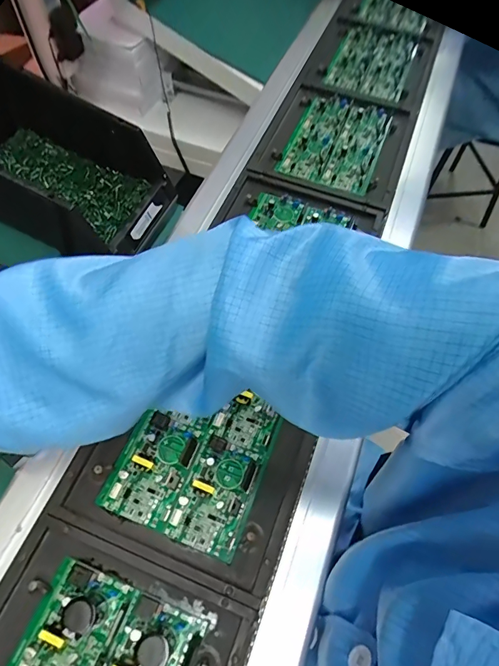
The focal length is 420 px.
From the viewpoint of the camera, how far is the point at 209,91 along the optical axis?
0.857 meters

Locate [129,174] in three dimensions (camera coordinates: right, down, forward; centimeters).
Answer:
(-16.6, -21.8, 57.7)

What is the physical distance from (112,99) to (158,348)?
2.488 feet

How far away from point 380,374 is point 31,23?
0.926m

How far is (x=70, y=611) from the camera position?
35.5 cm

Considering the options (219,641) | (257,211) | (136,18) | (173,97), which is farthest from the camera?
(173,97)

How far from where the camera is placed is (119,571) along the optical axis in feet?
1.330

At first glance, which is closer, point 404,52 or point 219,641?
point 219,641

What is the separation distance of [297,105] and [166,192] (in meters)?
0.353

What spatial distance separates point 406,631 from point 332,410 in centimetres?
12.6

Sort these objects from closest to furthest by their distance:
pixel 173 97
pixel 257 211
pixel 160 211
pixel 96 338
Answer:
pixel 96 338
pixel 160 211
pixel 257 211
pixel 173 97

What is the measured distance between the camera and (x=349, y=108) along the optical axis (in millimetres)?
737

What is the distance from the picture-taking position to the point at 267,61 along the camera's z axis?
0.853 m

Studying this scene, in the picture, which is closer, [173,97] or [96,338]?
[96,338]

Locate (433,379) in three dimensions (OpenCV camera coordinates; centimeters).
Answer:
(9.3, 2.3, 21.1)

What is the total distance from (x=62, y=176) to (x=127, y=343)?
1.353 ft

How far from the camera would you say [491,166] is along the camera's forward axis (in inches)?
60.23

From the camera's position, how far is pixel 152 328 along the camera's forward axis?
26.5 cm

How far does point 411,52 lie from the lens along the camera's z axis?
801mm

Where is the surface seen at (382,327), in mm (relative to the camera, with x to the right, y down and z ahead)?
(68, -3, 214)

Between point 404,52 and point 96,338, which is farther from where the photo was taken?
point 404,52

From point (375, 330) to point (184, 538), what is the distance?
318 mm

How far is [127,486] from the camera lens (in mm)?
441
